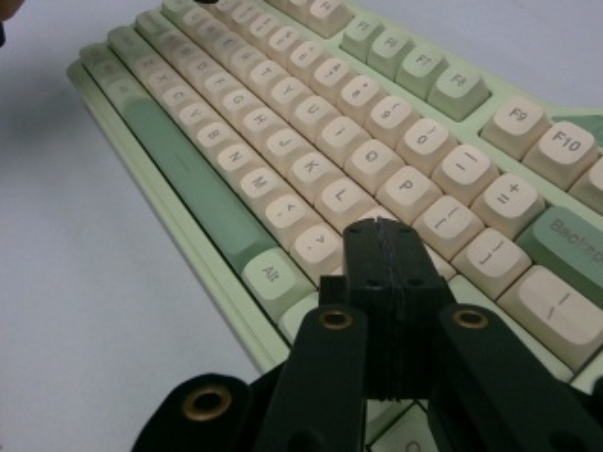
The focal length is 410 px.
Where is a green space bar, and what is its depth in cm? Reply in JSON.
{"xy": [240, 236], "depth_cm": 15.0}
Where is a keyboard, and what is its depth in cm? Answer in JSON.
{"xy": [294, 121], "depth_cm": 17.7}
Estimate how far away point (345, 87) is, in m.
0.174
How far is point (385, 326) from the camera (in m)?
0.072
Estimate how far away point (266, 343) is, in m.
0.132
